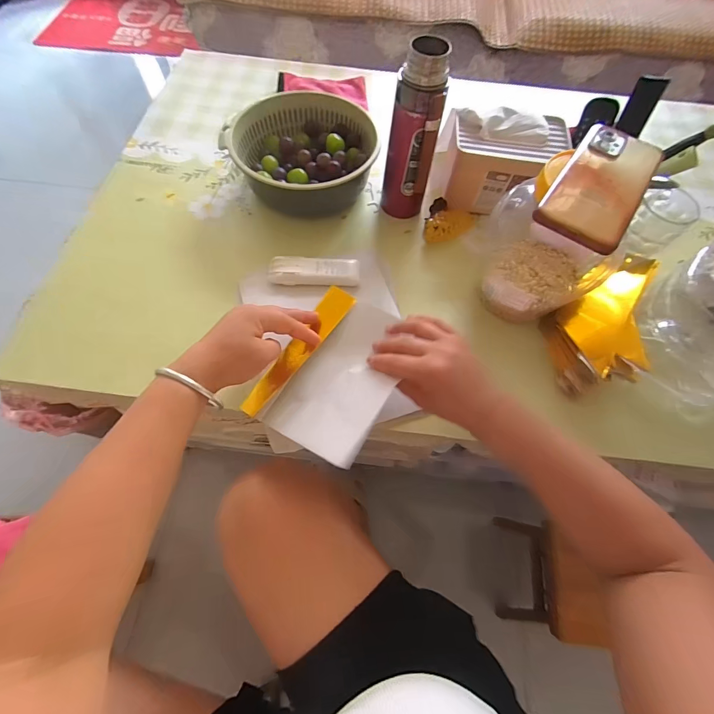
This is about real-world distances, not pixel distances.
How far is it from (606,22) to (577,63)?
0.097m

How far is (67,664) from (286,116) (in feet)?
2.325

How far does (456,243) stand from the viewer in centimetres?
54.0

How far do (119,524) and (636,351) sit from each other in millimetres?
538

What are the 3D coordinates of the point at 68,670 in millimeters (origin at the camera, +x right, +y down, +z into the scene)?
(-165, 179, 204)

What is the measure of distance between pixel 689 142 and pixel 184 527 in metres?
1.134

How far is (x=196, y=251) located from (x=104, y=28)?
7.510 ft

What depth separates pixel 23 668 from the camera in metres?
0.191

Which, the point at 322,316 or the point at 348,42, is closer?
the point at 322,316

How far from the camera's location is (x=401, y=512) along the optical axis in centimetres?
147.3

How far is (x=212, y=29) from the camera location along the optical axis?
1.063 meters

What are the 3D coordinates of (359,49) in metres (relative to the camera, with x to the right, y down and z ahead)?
(0.009, -0.908, 1.052)

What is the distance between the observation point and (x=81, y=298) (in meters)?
0.502

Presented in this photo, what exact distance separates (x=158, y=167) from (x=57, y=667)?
666 mm

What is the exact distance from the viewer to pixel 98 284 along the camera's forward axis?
0.512 meters

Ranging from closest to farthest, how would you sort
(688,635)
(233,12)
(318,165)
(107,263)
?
(688,635)
(107,263)
(318,165)
(233,12)

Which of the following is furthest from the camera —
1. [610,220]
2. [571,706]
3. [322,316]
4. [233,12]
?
[233,12]

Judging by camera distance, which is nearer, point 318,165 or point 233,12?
point 318,165

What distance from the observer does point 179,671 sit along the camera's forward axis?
75.8cm

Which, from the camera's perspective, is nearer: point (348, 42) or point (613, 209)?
point (613, 209)

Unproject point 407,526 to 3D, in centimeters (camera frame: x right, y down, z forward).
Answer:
(20.9, 69.7, 146.6)

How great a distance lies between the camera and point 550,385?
1.719 feet

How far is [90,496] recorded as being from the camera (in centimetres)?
24.2
